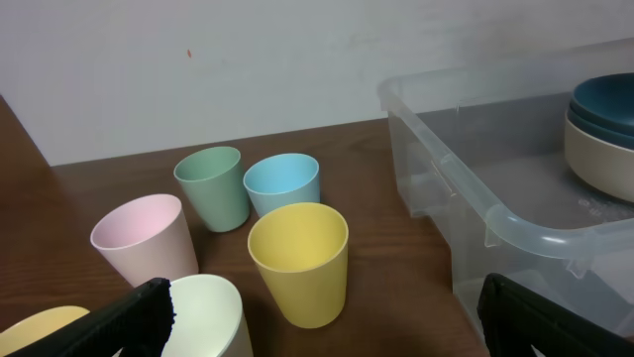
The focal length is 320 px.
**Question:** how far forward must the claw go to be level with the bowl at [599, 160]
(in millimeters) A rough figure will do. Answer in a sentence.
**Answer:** The bowl at [599, 160] lies ahead of the gripper tips, along the gripper axis, by 213 mm.

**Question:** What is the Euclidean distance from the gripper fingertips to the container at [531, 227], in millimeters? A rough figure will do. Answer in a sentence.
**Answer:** The distance from the fingertips to the container at [531, 227] is 113 mm.

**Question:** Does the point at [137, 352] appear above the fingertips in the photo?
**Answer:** No.

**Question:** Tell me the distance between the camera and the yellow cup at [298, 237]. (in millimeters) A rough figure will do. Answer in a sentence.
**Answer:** The camera is separated from the yellow cup at [298, 237] by 285 mm.

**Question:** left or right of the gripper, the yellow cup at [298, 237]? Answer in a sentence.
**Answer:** To bring the tool in line with the yellow cup at [298, 237], nudge it left.

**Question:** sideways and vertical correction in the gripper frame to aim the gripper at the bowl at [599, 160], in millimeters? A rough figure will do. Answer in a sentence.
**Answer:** Aligning the claw with the bowl at [599, 160] in the tool frame takes 270 mm to the right and 46 mm down.

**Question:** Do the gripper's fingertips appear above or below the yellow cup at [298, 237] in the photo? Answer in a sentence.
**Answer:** The gripper's fingertips appear below the yellow cup at [298, 237] in the photo.

